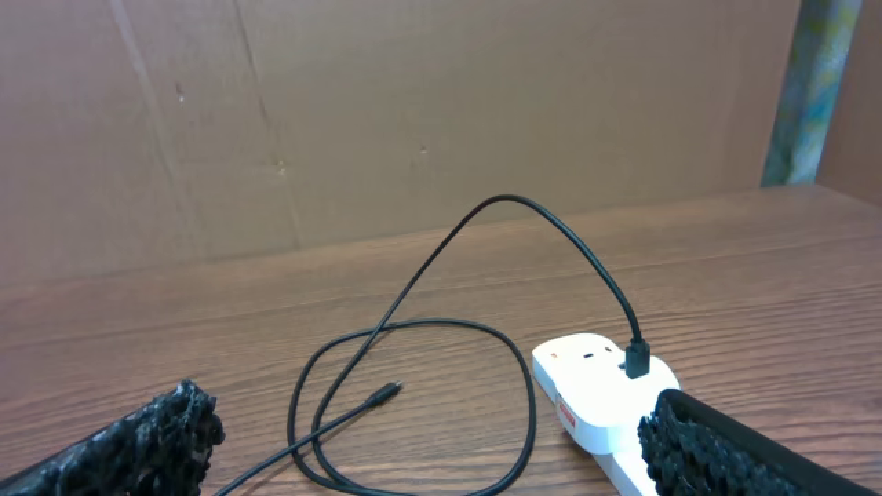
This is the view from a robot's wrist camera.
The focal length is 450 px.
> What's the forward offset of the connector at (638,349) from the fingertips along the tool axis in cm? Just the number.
13.8
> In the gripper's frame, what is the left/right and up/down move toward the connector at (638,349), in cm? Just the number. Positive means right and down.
[11.5, 8.9]
